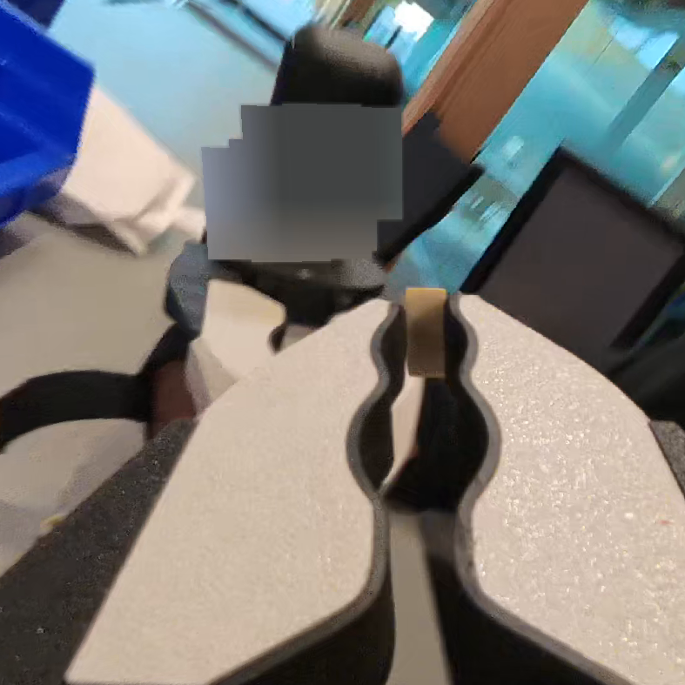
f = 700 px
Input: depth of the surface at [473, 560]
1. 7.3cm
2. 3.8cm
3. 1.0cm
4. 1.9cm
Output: 1
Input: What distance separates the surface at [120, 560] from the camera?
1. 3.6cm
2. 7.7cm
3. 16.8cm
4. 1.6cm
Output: 2
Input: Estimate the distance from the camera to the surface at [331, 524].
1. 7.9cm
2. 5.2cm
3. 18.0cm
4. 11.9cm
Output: 1
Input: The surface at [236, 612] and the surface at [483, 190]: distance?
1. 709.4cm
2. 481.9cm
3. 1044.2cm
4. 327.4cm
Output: 2
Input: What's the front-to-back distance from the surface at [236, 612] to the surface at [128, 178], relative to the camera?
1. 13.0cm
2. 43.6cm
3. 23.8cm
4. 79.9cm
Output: 2
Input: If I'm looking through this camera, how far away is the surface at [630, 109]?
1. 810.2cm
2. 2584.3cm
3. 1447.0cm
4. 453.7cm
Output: 4
